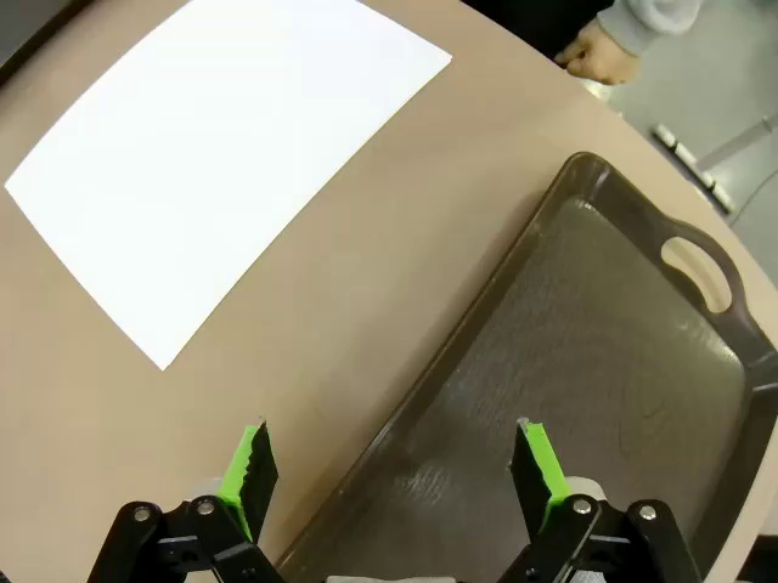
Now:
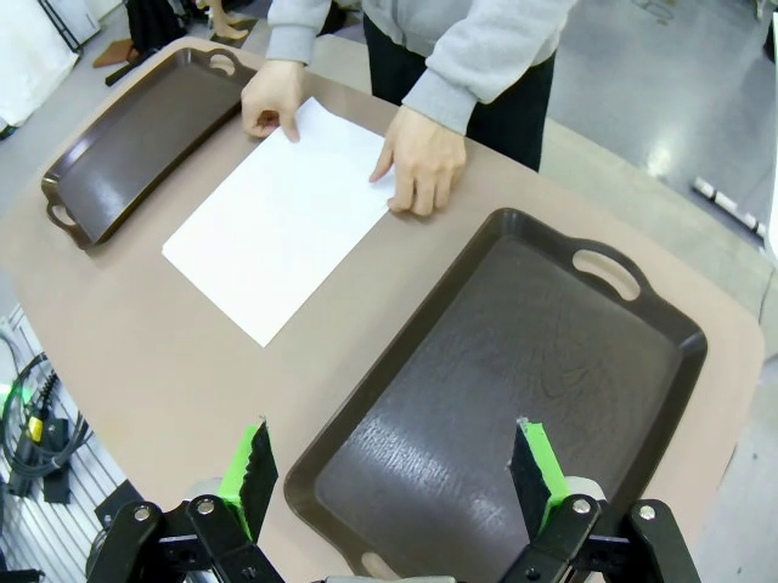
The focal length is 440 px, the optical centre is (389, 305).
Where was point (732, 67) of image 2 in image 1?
[707, 27]
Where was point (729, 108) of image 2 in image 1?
[701, 66]
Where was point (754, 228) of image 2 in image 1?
[710, 188]
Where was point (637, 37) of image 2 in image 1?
out of view
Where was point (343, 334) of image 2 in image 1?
[308, 348]
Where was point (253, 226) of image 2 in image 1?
[148, 132]
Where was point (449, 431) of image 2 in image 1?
[489, 517]
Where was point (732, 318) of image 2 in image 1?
out of view
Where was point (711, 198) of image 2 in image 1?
[674, 152]
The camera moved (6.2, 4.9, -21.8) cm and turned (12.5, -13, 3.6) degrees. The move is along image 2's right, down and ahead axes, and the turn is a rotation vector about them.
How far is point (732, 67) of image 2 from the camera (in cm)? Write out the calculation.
Same point in image 1: (707, 27)
Lens distortion: too large to triangulate
Depth ≈ 185.4 cm
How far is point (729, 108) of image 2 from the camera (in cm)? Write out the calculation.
Same point in image 1: (701, 66)
Lens distortion: too large to triangulate
Depth ≈ 171.2 cm
